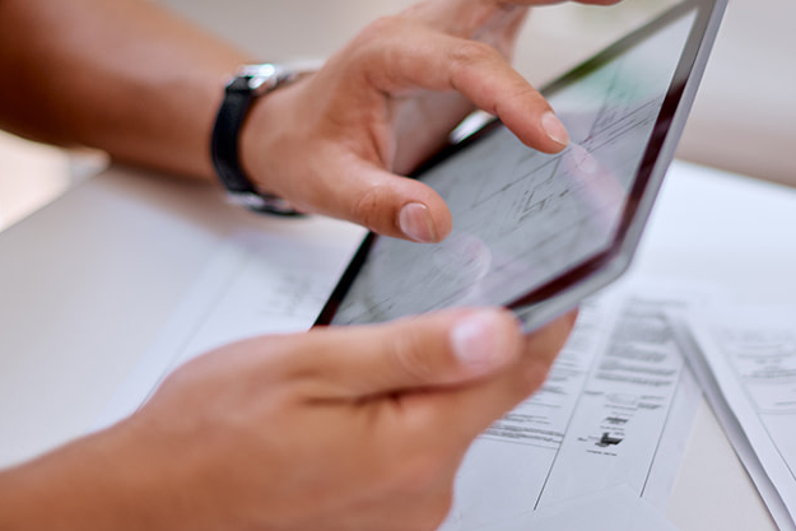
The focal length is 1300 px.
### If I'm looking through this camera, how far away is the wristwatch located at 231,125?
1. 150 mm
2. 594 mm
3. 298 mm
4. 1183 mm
2.

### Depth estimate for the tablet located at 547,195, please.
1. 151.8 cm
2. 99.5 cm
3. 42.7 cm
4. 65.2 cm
3.

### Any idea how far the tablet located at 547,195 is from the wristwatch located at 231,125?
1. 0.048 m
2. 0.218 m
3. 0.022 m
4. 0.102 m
2.

